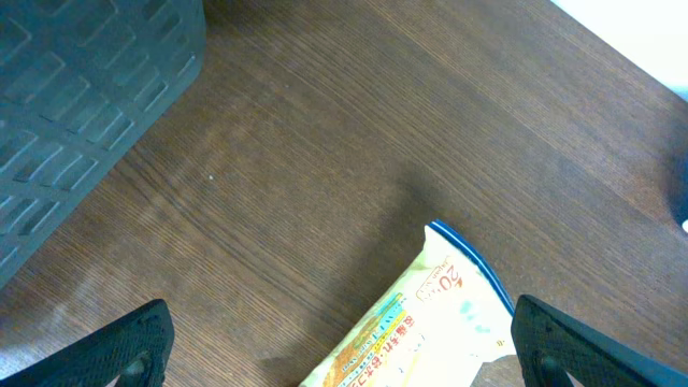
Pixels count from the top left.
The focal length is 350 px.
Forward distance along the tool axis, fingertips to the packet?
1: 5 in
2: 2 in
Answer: 1
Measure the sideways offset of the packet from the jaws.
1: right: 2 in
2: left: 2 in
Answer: 1
